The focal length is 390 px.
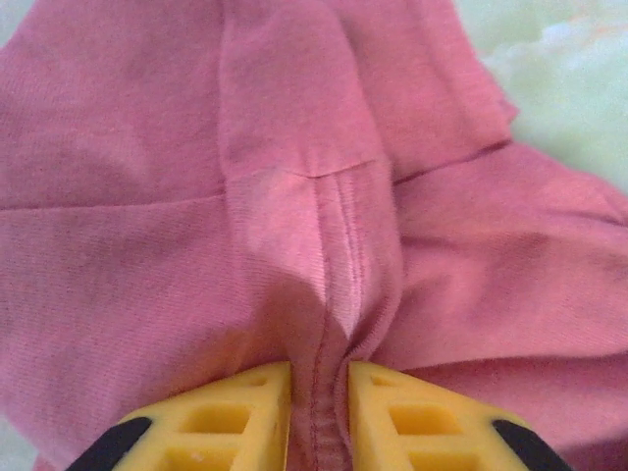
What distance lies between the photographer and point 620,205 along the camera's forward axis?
0.243ft

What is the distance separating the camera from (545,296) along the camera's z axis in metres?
0.08

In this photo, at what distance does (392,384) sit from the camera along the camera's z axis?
0.251 feet

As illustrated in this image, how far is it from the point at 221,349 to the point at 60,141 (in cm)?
5.8

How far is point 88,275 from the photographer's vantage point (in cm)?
7.5

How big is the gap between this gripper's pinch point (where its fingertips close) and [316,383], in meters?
0.01

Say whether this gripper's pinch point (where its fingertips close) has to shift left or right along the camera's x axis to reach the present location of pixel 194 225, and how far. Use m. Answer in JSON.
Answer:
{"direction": "left", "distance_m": 0.025}

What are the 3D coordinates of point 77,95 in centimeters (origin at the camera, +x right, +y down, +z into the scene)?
(-5.5, -3.2, 8.8)

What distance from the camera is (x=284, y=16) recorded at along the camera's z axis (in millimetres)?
85

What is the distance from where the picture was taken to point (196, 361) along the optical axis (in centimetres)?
7.3

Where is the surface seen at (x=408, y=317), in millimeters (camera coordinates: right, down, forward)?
(21, 18, 86)

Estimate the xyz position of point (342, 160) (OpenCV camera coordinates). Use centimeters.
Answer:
(0.6, -1.5, 7.8)

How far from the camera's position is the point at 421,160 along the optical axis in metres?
0.08

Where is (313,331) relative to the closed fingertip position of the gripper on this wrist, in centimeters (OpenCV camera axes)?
(-0.1, -1.0, -1.6)

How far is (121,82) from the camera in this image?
0.09m

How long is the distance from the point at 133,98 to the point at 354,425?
0.09 metres

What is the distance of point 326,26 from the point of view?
8.3cm

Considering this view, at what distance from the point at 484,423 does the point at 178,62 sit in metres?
0.10

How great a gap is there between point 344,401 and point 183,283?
4.2 cm

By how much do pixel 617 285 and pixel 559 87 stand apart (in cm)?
4.6

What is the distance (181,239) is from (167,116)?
0.097 feet

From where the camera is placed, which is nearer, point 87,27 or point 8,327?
point 8,327
